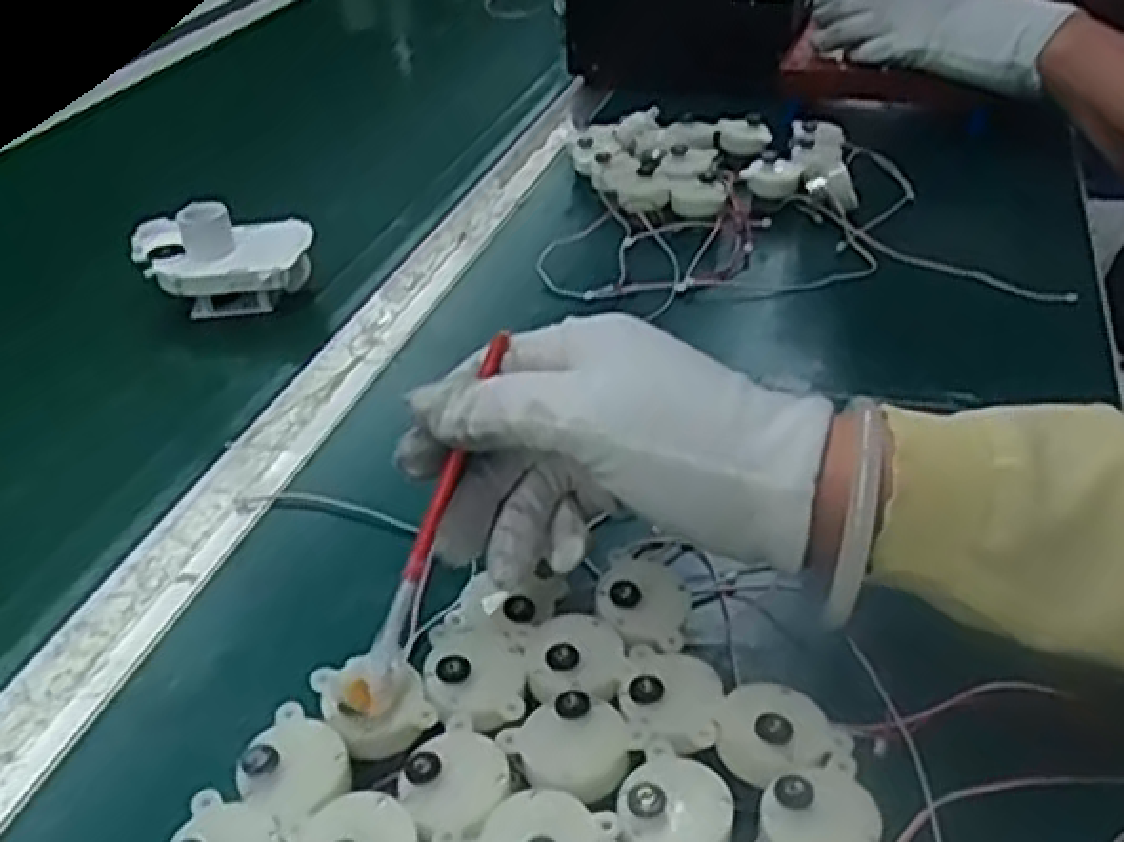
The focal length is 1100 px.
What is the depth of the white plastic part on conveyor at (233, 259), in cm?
62.2
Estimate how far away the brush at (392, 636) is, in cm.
34.3
